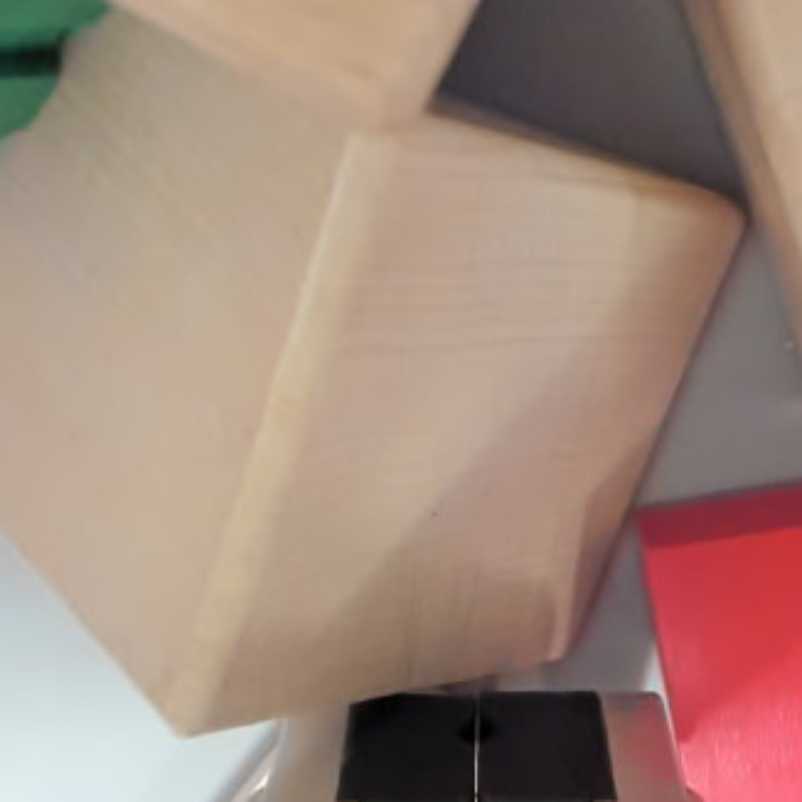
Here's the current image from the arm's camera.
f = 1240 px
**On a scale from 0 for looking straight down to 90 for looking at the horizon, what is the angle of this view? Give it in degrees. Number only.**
18

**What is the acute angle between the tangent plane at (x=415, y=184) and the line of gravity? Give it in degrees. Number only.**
47

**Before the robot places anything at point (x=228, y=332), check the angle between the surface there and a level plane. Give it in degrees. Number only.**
41

